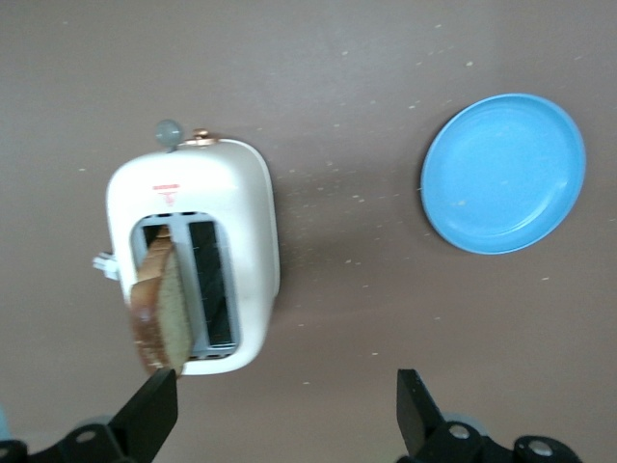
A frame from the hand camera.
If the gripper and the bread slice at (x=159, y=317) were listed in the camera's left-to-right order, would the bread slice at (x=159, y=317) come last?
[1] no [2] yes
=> [1] no
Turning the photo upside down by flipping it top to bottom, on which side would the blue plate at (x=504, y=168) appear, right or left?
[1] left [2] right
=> [2] right
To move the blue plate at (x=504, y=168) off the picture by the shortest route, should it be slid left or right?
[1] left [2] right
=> [2] right
